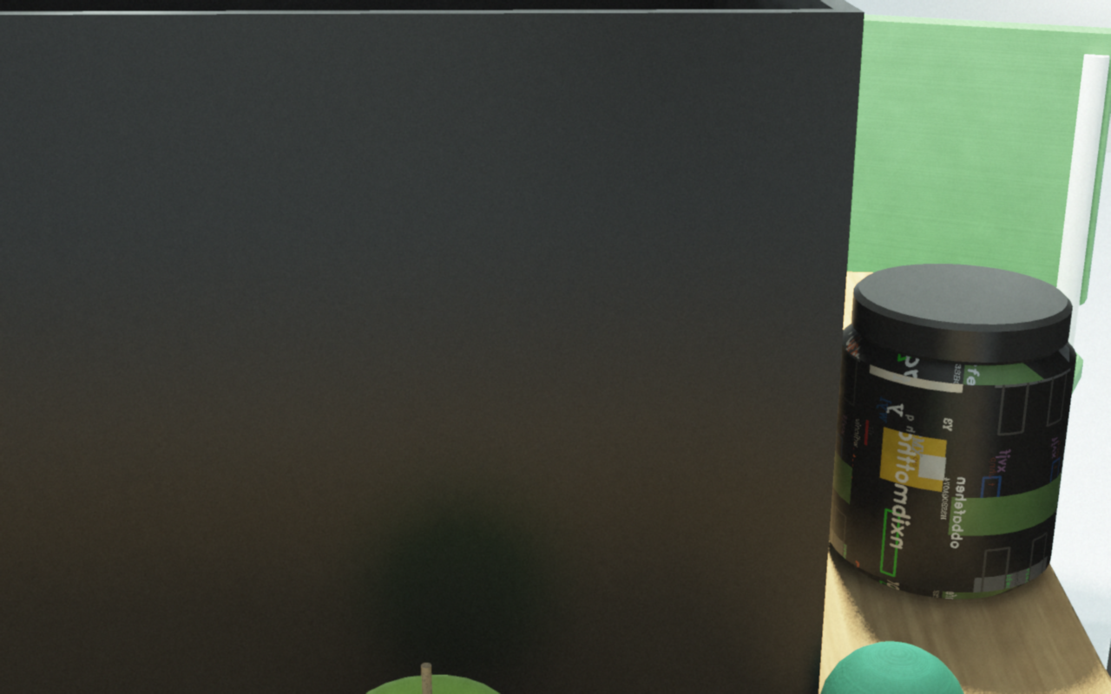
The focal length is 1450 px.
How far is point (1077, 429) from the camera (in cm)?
272.4
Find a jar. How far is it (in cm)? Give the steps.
Position in the image: (951, 428)
Edge pixels: (942, 598), (965, 264)
Size in pixels = √((965 - 942)² + (598 - 264)²) = 335 px
Actual size ≈ 12.5 cm
Distance = focal length · actual size / size in pixels = 1450 · 12.5 / 335 = 54.1 cm
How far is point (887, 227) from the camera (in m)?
1.846
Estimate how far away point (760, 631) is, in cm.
41.6
